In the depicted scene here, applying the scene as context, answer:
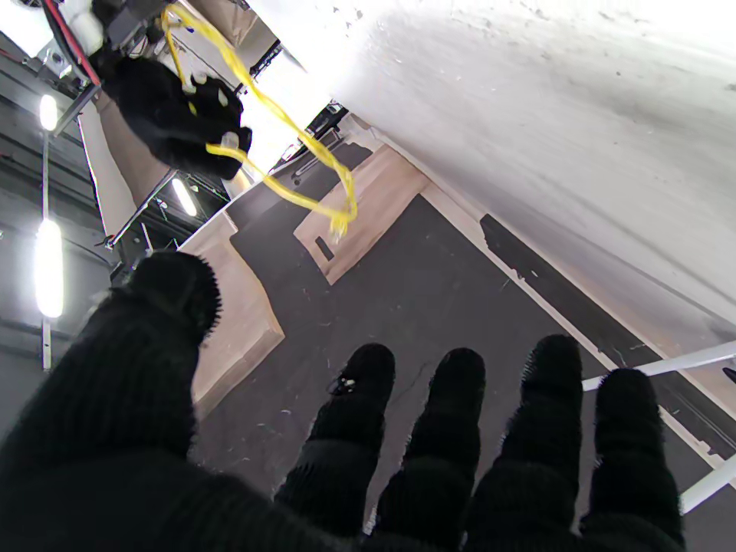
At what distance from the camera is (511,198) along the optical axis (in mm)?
528

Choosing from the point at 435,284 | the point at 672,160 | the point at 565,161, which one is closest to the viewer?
the point at 672,160

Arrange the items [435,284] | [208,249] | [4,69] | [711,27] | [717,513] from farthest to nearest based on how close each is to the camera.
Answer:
[4,69], [208,249], [435,284], [717,513], [711,27]

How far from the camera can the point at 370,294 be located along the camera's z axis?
85.4 centimetres

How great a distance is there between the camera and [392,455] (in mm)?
699

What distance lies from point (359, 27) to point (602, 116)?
307 mm

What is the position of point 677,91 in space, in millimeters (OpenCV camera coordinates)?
(145, -86, 188)

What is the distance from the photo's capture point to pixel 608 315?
1.975 ft

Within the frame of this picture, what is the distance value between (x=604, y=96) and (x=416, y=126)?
39.6 centimetres

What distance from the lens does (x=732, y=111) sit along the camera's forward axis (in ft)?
0.566

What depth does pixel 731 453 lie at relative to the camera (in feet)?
1.556

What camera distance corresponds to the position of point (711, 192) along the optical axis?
0.226 metres

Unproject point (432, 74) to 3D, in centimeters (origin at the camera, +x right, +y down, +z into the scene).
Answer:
(6.3, -19.5, 40.5)

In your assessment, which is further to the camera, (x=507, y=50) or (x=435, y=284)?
(x=435, y=284)

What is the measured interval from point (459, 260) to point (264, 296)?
18.40 inches

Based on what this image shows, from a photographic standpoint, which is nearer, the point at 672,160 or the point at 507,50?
the point at 672,160

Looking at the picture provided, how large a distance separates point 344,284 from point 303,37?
461 mm

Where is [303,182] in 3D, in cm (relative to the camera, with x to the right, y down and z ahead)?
(-16.9, -25.2, 113.5)

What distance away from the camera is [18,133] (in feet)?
14.567

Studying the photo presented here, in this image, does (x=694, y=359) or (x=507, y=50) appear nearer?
(x=507, y=50)

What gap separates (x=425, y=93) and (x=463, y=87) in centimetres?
9.8

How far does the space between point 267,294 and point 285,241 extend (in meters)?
0.140

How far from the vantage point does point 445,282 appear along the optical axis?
30.52 inches
